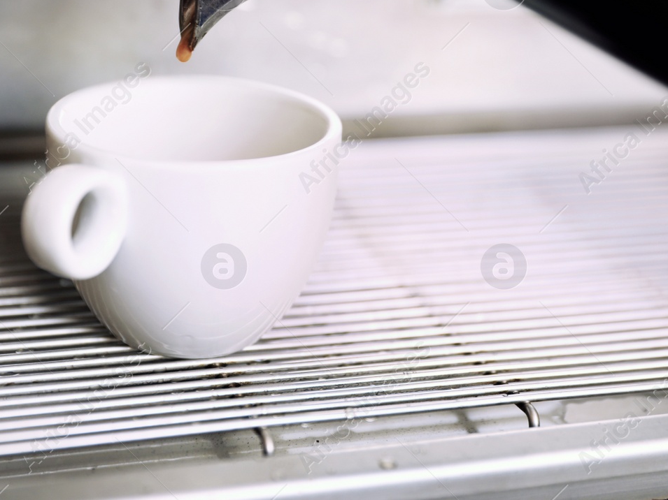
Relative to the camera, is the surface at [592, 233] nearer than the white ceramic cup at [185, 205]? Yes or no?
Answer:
no
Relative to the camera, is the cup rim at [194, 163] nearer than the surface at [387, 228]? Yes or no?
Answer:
yes
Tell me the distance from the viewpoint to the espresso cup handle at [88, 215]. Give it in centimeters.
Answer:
about 33.2 cm
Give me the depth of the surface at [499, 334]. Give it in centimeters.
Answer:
about 36.1 cm
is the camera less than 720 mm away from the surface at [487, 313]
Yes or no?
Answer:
yes
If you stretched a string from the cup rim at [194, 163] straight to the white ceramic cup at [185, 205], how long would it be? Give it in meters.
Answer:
about 0.010 m
